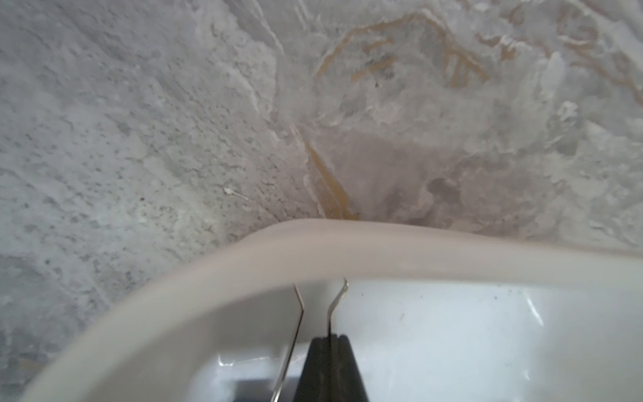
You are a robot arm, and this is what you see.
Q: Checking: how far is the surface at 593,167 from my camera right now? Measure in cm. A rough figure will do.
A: I'd estimate 11 cm.
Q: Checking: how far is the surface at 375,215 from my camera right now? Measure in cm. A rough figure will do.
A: I'd estimate 10 cm.
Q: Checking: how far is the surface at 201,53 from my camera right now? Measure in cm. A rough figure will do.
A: I'd estimate 9 cm.
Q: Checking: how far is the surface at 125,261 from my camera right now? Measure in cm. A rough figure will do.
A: I'd estimate 9 cm.
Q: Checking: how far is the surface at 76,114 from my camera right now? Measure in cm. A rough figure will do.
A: I'd estimate 8 cm.
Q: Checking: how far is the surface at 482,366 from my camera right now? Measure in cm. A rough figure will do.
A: I'd estimate 11 cm.
